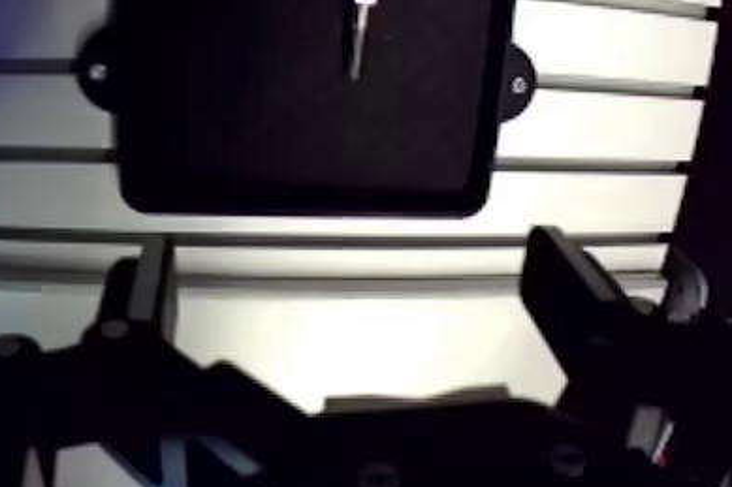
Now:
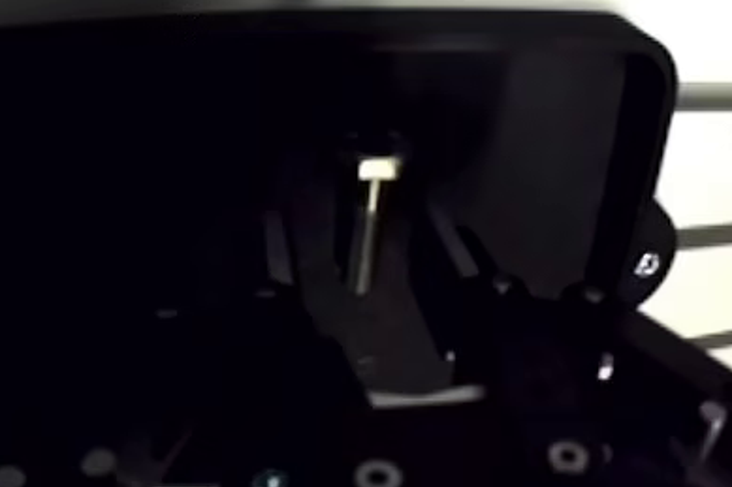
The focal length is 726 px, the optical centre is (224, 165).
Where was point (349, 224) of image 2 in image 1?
[350, 35]
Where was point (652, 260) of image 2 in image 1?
[521, 82]
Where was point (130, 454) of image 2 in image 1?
on the gripper
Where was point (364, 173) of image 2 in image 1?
[357, 0]
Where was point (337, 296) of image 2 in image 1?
[342, 88]
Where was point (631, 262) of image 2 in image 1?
[506, 82]
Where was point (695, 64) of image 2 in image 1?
out of view
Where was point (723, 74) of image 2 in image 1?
out of view
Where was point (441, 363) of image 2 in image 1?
[401, 143]
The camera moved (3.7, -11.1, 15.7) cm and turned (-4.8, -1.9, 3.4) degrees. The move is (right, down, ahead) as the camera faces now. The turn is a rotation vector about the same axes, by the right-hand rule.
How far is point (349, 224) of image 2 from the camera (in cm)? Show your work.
Same point in image 1: (350, 35)
Lens distortion: small
With the camera's turn undone = (350, 35) rotated by (4.8, 1.9, -3.4) degrees = (368, -38)
Disparity in y = -38 - 224 = -262 px
Pixels from centre = -38 - 165 = -203 px
Depth = (focal length × move down - pixels from centre × move ahead) / disparity = (726 × (-11.1) - (-203) × 15.7) / (-262) = (-8058.6 - (-3187.1)) / (-262) = -4871.5 / (-262) = 18.6 cm
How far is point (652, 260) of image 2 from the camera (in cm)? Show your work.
Same point in image 1: (521, 82)
Lens distortion: too large to triangulate
Depth by eye ≈ 19.1 cm
